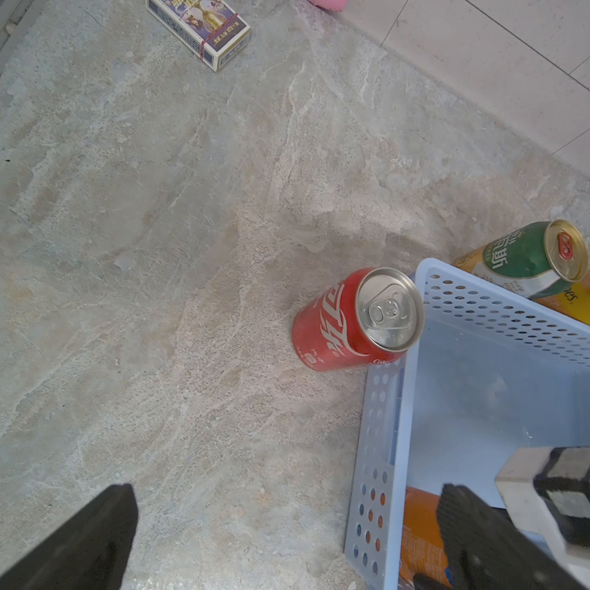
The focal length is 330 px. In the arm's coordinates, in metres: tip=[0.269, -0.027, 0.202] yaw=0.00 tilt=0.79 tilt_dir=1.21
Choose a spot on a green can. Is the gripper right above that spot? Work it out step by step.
Green can: pixel (536, 261)
Spot straight below the gripper: (210, 435)
Gap right in the image ≈ 0.261 m
Gap up in the image ≈ 0.136 m
Image right, in the arm's axes = (cos(yaw), sin(yaw)) = (cos(0.00), sin(0.00)) = (1.000, 0.000)
Image up, in the arm's axes = (-sin(yaw), cos(yaw)) = (0.000, 1.000)
Move = gap right × image right + gap up × image up = 0.261 × (1.000, 0.000) + 0.136 × (0.000, 1.000) = (0.261, 0.136) m
Target = tip + move = (0.269, -0.027) + (0.261, 0.136) = (0.530, 0.109) m
Distance to move = √(0.261² + 0.136²) = 0.294 m
Lined up (within 0.02 m)? 0.294 ≥ 0.02, so no
